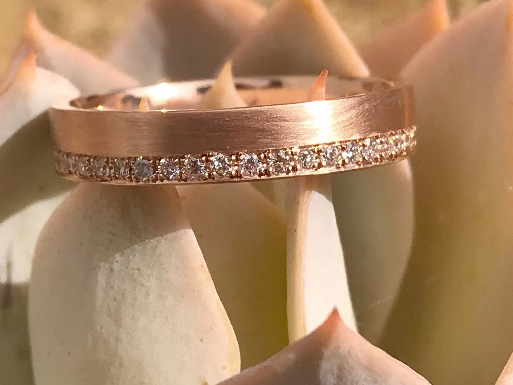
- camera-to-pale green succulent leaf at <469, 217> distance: 6.1 centimetres
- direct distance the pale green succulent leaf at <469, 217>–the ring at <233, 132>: 1.4 centimetres
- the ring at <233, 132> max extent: 2.0 centimetres
